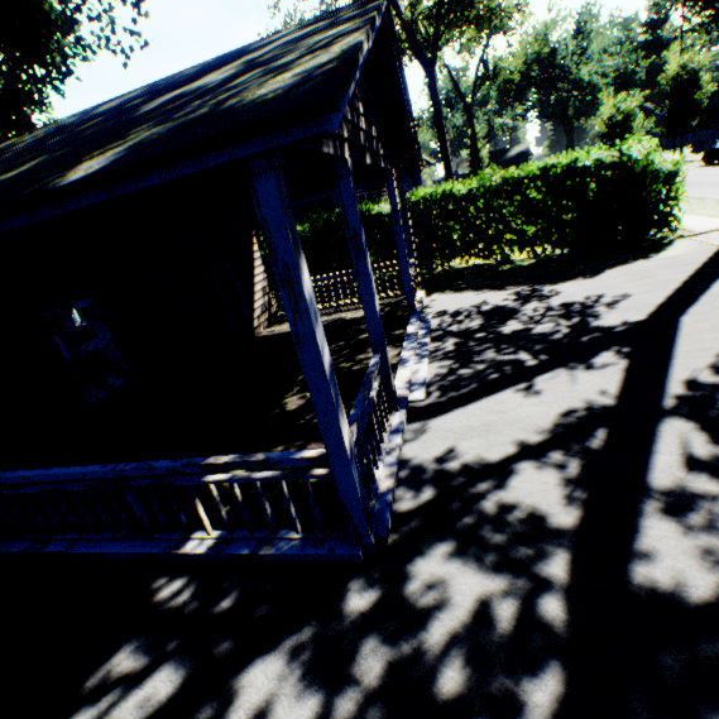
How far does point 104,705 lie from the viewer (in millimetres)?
3024

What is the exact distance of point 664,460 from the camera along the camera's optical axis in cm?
428

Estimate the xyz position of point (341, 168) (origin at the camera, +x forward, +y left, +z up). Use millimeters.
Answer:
(4857, 216, 2252)

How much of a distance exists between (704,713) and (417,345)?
673 centimetres

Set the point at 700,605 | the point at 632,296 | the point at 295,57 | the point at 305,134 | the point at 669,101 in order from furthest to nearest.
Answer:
the point at 669,101 → the point at 632,296 → the point at 295,57 → the point at 700,605 → the point at 305,134

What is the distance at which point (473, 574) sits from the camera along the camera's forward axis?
137 inches

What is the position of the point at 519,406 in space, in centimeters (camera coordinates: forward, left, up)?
(580, -227, -67)

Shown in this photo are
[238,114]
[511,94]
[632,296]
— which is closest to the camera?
[238,114]

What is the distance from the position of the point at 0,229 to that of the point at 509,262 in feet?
47.5

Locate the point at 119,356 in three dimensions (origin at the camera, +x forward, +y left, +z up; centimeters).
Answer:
(727, 442, 4)

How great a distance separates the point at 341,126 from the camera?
15.8 ft

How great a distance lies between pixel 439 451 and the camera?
520 centimetres

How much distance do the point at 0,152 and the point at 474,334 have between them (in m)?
9.04

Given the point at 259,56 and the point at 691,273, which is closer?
the point at 259,56

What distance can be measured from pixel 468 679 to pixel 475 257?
44.2 ft

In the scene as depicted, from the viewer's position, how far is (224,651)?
10.7 feet

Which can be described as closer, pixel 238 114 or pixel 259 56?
pixel 238 114

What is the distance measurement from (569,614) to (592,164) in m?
12.8

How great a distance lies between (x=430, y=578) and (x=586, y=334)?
19.3ft

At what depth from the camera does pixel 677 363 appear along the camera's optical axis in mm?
5993

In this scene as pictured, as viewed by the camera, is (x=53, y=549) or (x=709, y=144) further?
(x=709, y=144)

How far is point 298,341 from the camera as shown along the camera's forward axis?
3.08 metres

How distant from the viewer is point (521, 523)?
153 inches
